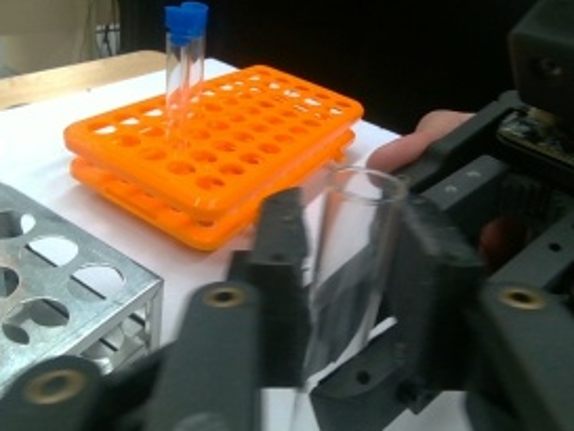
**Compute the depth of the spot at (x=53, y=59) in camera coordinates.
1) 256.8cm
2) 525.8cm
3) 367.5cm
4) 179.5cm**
4

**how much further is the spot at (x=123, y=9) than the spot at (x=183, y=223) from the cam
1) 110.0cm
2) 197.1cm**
1

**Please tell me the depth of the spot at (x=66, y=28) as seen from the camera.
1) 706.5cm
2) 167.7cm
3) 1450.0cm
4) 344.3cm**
2

